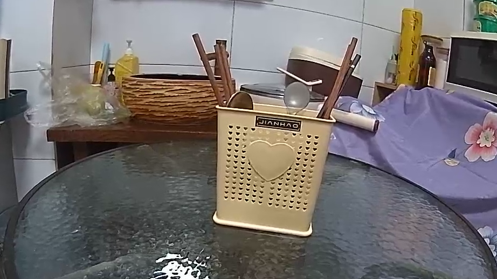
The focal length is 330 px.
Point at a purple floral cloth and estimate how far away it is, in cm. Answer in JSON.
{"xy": [471, 156], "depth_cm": 74.0}
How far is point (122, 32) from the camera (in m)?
1.237
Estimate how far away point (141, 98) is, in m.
0.967
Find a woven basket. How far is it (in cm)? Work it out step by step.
Pixel: (154, 98)
Endpoints: (168, 74), (168, 122)
Apparent size = 122 - 74 = 48 px
Actual size ~ 14.5 cm
Depth = focal length * actual size / apparent size = 330 * 14.5 / 48 = 99.7 cm
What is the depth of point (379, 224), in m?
0.467
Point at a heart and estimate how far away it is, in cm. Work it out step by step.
Pixel: (271, 161)
Endpoints: (248, 158), (292, 164)
Apparent size = sqrt((292 - 248)**2 + (164 - 158)**2) = 44 px
Actual size ~ 5.4 cm
Depth = focal length * actual size / apparent size = 330 * 5.4 / 44 = 40.5 cm
